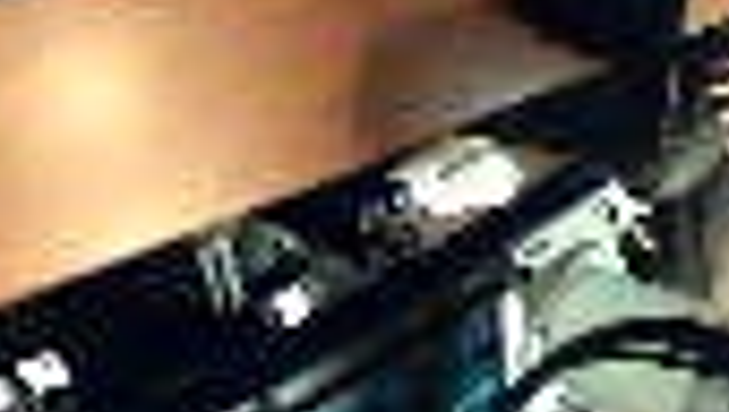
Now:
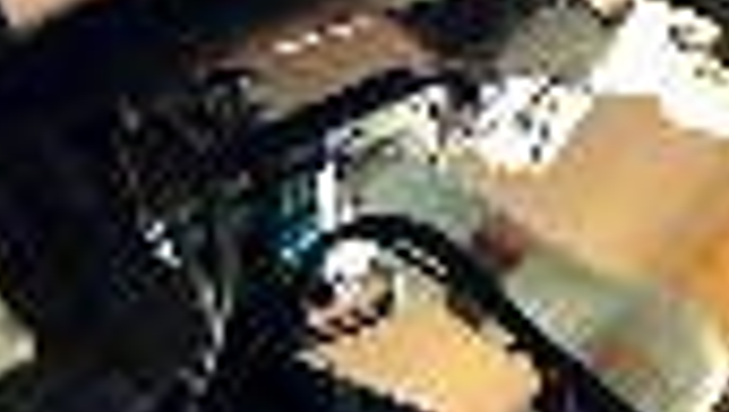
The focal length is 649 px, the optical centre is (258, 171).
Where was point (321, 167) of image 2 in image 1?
[504, 293]
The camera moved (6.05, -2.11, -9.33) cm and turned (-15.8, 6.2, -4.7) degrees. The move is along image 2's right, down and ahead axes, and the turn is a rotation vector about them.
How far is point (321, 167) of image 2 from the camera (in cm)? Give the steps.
Match in image 1: (504, 293)
Lens distortion: too large to triangulate
Estimated depth ≈ 51.1 cm
